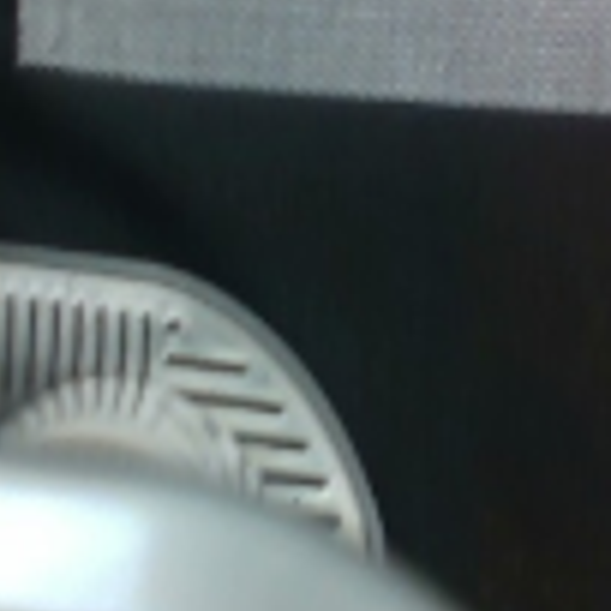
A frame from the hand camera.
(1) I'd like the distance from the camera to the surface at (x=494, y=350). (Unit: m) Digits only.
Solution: 0.398
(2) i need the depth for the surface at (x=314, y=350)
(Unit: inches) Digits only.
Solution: 15.5
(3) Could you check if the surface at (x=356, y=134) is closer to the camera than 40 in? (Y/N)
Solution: Y
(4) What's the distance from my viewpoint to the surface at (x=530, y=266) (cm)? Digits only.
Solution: 39.9
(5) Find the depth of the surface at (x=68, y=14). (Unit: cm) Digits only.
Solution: 38.7
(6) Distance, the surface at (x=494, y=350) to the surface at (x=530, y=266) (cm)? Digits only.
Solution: 1.8
